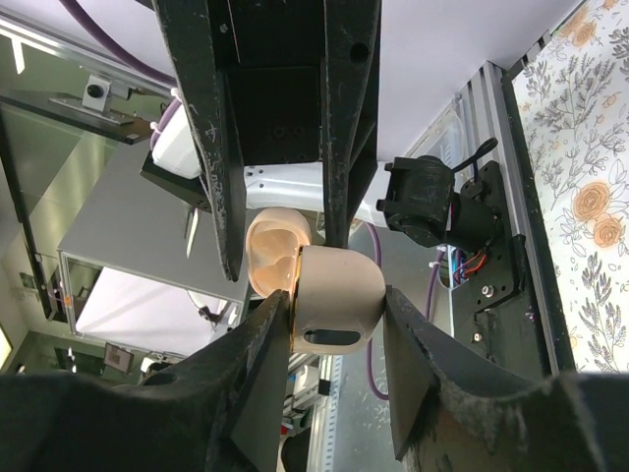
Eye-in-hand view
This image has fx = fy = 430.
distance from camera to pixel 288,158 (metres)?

0.21

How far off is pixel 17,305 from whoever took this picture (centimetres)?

475

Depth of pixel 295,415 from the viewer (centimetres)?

96

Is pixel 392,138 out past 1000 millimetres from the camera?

No

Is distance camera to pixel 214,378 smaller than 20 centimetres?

Yes

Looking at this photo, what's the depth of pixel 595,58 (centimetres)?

44

